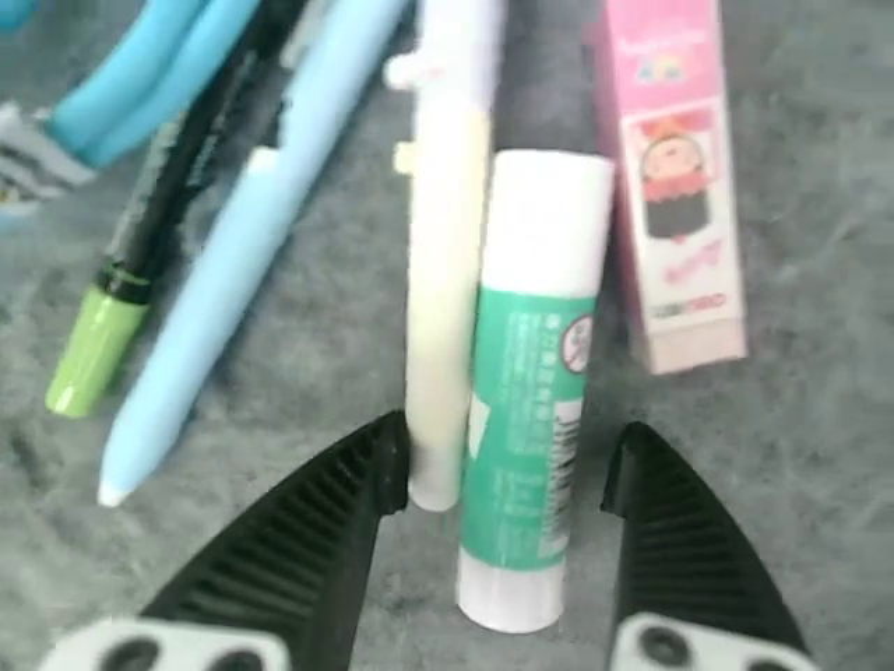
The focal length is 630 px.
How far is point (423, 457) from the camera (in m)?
0.124
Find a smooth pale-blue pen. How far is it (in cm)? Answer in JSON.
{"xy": [349, 45], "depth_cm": 10.9}
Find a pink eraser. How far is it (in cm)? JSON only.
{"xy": [660, 94], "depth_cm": 10.3}
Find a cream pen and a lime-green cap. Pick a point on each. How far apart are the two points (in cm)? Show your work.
Cream pen: pixel (451, 70), depth ≈ 10.5 cm
Lime-green cap: pixel (106, 325), depth ≈ 12.1 cm
Difference across the image ≈ 7.8 cm
Depth difference = 12.1 − 10.5 = 1.6 cm
Distance = √(difference across the image² + depth difference²) = √(7.8² + 1.6²) = 8.0 cm
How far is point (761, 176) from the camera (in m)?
0.114
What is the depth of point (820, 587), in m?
0.129
